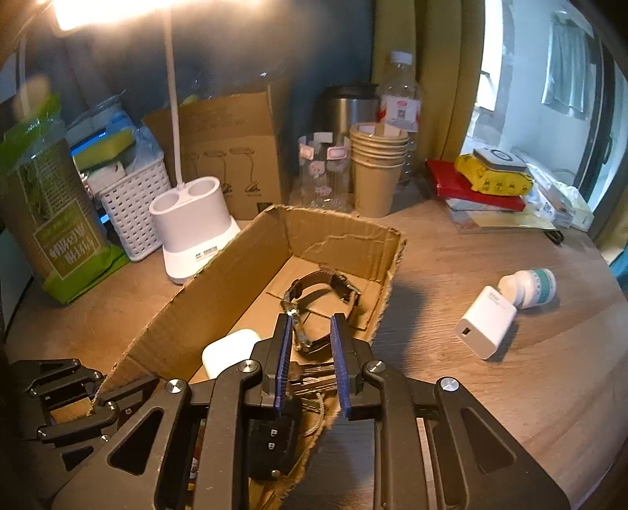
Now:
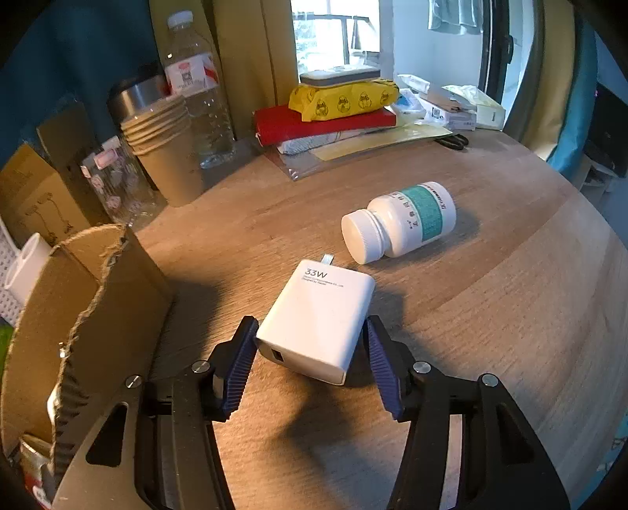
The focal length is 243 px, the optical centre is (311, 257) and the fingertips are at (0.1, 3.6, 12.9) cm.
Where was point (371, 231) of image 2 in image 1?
[520, 289]
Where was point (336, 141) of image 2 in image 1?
[483, 210]
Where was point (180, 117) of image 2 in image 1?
[405, 153]
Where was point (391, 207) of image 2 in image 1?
[530, 279]
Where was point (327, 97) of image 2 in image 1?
[492, 178]
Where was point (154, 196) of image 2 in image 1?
[347, 198]
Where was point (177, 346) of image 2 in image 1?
[390, 328]
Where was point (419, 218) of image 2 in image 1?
[540, 290]
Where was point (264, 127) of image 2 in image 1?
[442, 180]
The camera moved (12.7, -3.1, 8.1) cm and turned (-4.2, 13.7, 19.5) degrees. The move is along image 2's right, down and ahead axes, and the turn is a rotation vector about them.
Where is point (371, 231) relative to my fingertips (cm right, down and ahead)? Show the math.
Same point in image 1: (520, 289)
Lens distortion: too large to triangulate
Depth ≈ 14.1 cm
Right of the camera = (x - centre x) * depth / focal length = (371 - 311) * 14.1 / 243 = 3.5 cm
Down from the camera = (y - centre y) * depth / focal length = (231 - 257) * 14.1 / 243 = -1.5 cm
From the fingertips = (right, down, depth) - fingertips = (3.5, -1.5, 14.1) - (0.1, 3.6, 12.9) = (3.4, -5.1, 1.2) cm
If I closed now, would that point be between the fingertips? no
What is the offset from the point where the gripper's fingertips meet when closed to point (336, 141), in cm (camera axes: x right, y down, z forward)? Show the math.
Same point in image 1: (483, 210)
Lens distortion: too large to triangulate
Depth ≈ 28.0 cm
Right of the camera ≈ 3.3 cm
Down from the camera ≈ -14.5 cm
From the fingertips = (right, down, depth) - fingertips = (3.3, -14.5, 28.0) - (0.1, 3.6, 12.9) = (3.2, -18.1, 15.1) cm
If I closed now, would that point be between the fingertips? no
